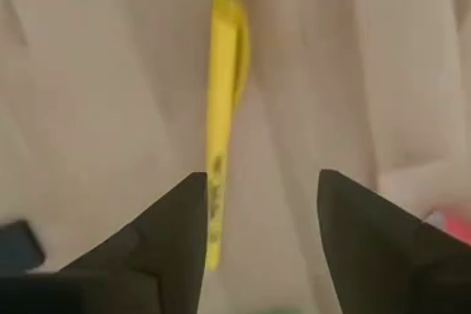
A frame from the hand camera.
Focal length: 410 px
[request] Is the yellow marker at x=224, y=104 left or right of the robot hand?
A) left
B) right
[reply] A
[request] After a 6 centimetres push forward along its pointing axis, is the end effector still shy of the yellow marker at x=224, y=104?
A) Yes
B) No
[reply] A
